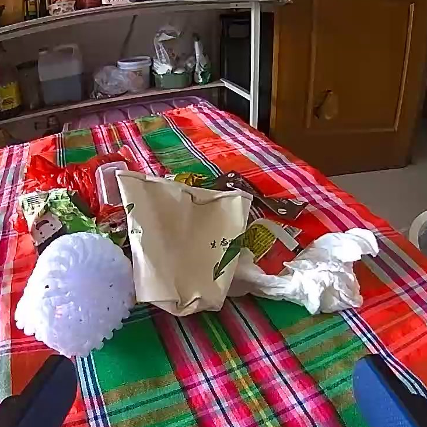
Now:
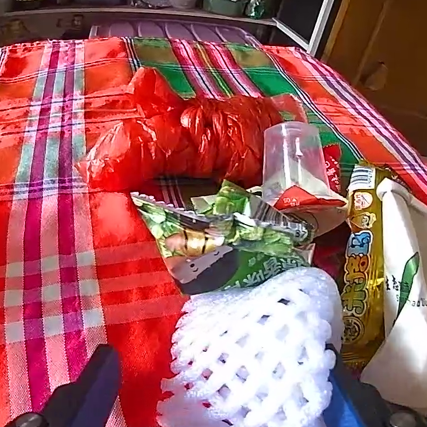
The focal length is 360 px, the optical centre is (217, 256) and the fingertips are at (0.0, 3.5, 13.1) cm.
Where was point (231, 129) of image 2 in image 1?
[84, 177]
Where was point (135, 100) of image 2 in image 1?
[33, 176]
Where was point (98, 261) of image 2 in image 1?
[14, 266]
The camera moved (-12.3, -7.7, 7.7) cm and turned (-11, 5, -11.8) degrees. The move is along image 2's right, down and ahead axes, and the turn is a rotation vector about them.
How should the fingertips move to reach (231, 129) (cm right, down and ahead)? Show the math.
Match in image 1: (84, 177)
Lens distortion: too large to triangulate
Depth ~ 17.8 cm
Right of the camera ~ 0.8 cm
Down from the camera ~ -6.6 cm
From the fingertips = (right, down, depth) - fingertips = (0.8, -6.6, 17.8) - (0.0, 3.5, 13.1) = (0.8, -10.1, 4.7) cm
Between the fingers? no
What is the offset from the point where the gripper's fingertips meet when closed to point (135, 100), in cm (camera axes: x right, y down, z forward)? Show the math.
Match in image 1: (33, 176)
Lens distortion: too large to triangulate
Depth ~ 17.0 cm
Right of the camera ~ -4.2 cm
Down from the camera ~ -8.0 cm
From the fingertips = (right, down, depth) - fingertips = (-4.2, -8.0, 17.0) - (0.0, 3.5, 13.1) = (-4.2, -11.5, 3.9) cm
Between the fingers? no
